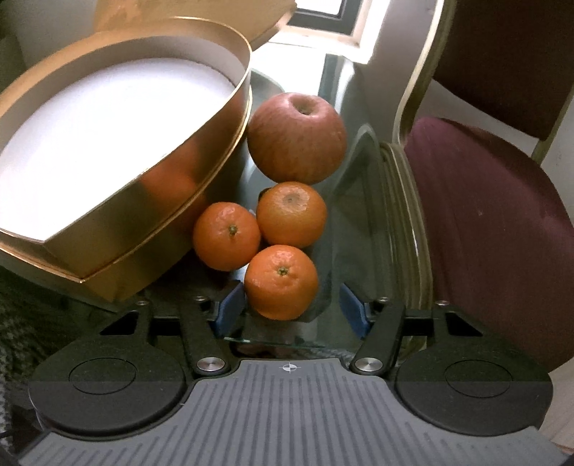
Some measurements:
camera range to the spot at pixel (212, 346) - 6.7 centimeters.
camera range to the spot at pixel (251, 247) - 16.6 centimeters.
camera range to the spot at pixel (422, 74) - 29.5 centimeters.
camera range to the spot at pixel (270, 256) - 14.1 centimeters.
